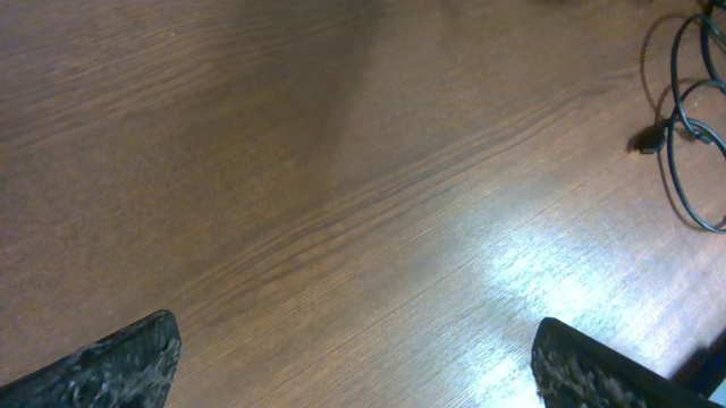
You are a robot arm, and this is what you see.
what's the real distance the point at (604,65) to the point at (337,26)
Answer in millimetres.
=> 316 millimetres
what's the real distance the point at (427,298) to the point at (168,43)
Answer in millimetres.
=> 299 millimetres
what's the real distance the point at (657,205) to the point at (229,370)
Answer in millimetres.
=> 479 millimetres
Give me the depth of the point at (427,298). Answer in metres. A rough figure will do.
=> 0.32 metres
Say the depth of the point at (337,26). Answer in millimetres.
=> 331 millimetres
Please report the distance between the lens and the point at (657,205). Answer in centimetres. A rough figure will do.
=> 42 centimetres
